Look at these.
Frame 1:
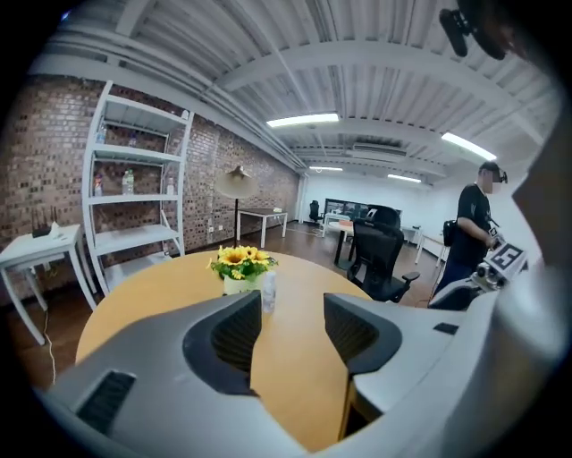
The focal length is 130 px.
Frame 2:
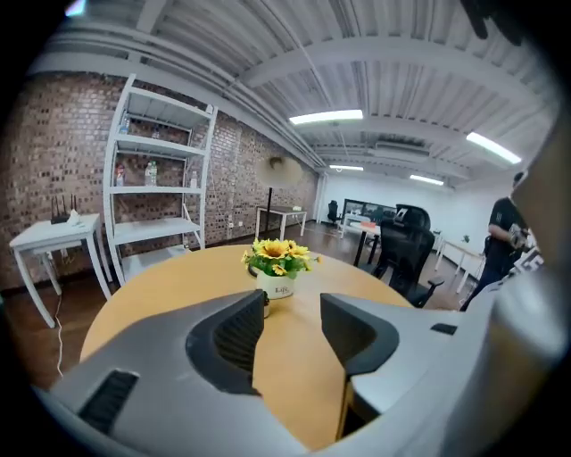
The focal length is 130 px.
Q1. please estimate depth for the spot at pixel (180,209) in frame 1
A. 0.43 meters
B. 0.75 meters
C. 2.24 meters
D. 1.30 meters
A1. D

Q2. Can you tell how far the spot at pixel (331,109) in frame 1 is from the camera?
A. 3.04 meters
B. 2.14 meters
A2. B

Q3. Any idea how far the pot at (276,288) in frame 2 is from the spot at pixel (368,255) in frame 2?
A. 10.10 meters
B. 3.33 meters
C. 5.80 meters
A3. B

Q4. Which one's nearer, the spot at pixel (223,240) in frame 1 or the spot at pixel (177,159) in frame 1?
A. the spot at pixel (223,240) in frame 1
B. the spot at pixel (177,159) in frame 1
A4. B

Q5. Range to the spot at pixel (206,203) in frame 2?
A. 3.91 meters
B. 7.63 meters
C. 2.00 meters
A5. C

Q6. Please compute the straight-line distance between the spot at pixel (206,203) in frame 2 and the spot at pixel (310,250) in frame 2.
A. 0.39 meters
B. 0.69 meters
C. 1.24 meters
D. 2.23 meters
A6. D

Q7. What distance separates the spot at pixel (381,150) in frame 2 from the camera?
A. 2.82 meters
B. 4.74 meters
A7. A

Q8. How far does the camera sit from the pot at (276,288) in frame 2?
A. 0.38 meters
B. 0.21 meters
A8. A

